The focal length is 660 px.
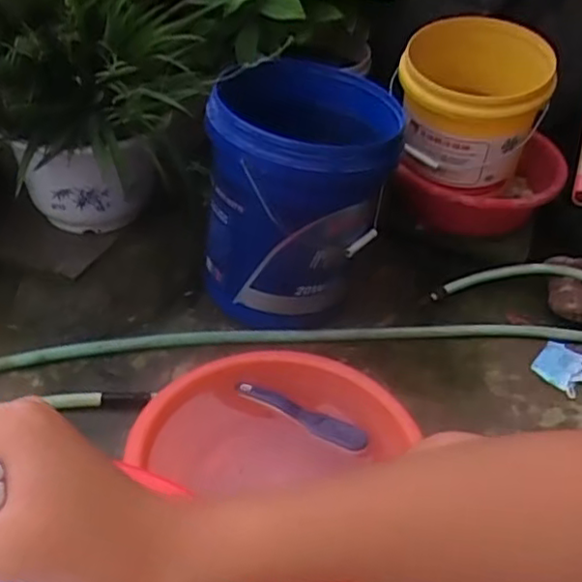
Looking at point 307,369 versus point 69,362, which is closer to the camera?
point 307,369

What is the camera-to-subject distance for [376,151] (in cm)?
91.8

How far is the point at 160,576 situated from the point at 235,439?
0.676m

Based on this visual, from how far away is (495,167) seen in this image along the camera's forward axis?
1.168 m

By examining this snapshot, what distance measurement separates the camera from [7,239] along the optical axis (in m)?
1.186

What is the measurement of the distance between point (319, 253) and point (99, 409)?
0.409 m

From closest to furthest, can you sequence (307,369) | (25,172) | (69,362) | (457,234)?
(307,369) → (69,362) → (25,172) → (457,234)

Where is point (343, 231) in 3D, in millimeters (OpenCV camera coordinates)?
(81, -92, 1021)

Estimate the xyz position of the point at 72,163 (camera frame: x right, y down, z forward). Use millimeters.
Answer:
(-365, -213, 1095)

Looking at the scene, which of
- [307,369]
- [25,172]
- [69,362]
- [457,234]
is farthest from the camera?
[457,234]

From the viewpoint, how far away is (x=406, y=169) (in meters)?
1.194

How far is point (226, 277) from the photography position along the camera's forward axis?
3.562ft

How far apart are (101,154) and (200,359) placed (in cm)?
38.1

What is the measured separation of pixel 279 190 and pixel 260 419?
31.7 cm

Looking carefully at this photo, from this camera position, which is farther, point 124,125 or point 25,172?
point 25,172

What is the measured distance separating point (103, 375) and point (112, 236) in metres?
0.308

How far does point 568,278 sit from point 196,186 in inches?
27.12

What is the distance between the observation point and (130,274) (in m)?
1.120

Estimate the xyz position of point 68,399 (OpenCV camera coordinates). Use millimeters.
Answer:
(-329, 161, 971)

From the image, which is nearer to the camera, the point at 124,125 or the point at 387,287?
the point at 124,125

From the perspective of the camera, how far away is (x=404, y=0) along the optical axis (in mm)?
1273

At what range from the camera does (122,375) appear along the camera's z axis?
1.042 meters

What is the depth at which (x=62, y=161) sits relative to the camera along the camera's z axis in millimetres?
1106
